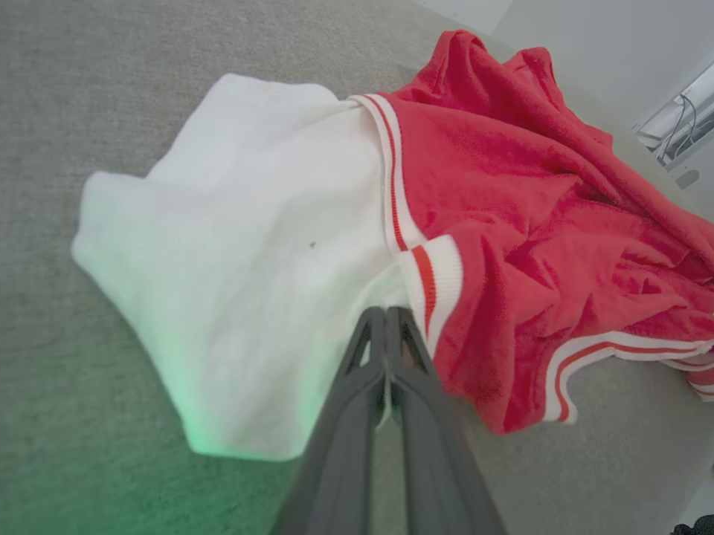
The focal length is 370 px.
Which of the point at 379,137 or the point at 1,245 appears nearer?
the point at 1,245

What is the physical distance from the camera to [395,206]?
0.153 metres

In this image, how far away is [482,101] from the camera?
0.710 ft

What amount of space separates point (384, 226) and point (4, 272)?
0.116 meters

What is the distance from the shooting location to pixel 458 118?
7.38 inches

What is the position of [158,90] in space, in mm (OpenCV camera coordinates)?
(-80, -72, 151)

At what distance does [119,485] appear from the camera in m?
0.094

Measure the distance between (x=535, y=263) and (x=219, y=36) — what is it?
190 millimetres

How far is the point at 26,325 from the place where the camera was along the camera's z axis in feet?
0.327

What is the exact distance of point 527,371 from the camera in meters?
0.152

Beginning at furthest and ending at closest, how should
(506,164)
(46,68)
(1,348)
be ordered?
(506,164) > (46,68) > (1,348)

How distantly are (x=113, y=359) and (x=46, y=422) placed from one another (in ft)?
0.064

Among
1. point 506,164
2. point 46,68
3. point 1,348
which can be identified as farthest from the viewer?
point 506,164

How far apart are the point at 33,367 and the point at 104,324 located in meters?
0.018

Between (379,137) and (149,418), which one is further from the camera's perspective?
(379,137)

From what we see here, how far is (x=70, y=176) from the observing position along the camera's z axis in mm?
121

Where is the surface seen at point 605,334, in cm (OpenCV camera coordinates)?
(12.6, 3.4, 17.5)

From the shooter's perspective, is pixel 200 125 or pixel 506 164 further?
pixel 506 164

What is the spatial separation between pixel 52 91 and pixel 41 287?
0.258 ft

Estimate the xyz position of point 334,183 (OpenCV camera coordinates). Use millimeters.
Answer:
(-9, -34, 147)

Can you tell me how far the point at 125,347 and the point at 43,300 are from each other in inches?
0.97

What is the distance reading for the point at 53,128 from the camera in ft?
0.416

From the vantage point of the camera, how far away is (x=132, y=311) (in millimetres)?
105
